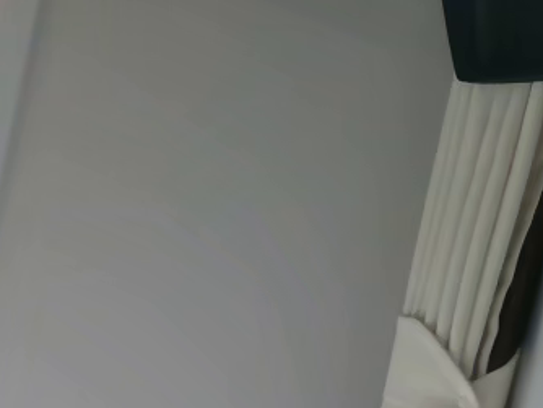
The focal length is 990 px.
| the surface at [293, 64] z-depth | 1.6m |
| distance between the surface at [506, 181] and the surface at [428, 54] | 0.3m |
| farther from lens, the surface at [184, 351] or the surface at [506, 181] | the surface at [184, 351] |
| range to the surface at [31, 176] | 1.6m |
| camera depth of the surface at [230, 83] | 1.6m |
